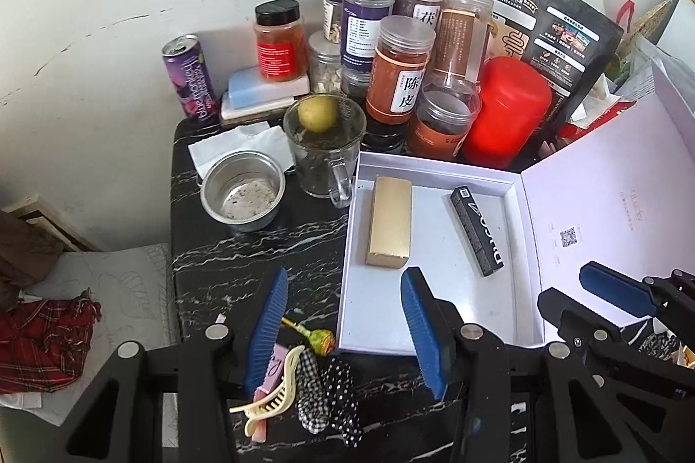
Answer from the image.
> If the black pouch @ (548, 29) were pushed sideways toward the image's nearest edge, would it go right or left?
right
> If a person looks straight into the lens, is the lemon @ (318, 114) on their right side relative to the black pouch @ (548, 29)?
yes
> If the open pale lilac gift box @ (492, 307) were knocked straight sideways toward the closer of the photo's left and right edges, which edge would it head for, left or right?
right
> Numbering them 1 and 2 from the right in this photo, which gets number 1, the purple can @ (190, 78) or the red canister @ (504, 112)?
the red canister
